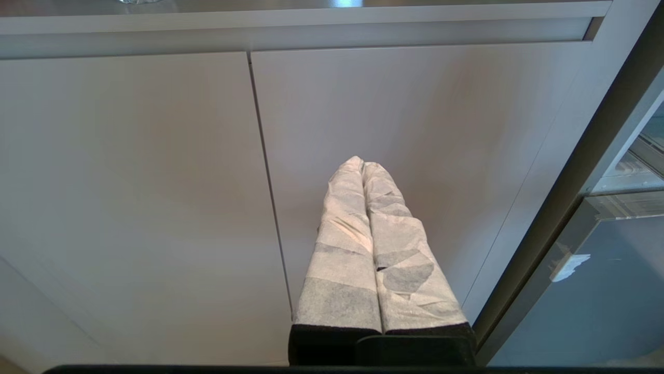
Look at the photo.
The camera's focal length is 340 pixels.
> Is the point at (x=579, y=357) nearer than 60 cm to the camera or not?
No
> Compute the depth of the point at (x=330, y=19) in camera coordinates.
37 cm
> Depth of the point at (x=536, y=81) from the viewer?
46 cm
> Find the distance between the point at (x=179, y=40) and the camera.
38 cm
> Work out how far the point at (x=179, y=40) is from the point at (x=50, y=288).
63 cm
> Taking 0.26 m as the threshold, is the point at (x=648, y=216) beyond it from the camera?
Yes
